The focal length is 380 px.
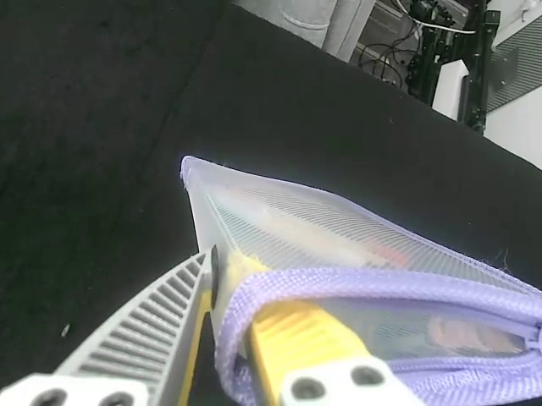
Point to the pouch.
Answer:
(339, 245)

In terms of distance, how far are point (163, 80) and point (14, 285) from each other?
20.2cm

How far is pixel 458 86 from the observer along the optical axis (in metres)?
1.643

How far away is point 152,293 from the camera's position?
0.108 meters

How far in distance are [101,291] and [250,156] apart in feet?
0.539

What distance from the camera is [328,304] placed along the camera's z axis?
109 millimetres

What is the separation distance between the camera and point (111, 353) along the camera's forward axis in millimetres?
86

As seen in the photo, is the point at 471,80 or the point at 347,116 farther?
the point at 471,80

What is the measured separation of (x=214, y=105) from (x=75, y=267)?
0.587 ft

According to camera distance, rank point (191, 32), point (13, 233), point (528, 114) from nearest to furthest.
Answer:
1. point (13, 233)
2. point (191, 32)
3. point (528, 114)

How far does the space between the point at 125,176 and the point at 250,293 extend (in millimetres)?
240

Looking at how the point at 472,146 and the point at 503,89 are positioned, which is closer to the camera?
the point at 472,146

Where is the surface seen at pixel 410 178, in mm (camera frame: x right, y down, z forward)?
(149, -20, 386)

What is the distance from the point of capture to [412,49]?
1914mm

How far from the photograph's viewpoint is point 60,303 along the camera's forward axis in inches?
10.88

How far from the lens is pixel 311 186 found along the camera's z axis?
353mm

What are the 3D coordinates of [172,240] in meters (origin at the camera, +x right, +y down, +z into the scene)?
(-0.072, 0.034, 0.308)

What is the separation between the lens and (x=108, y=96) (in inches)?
12.92
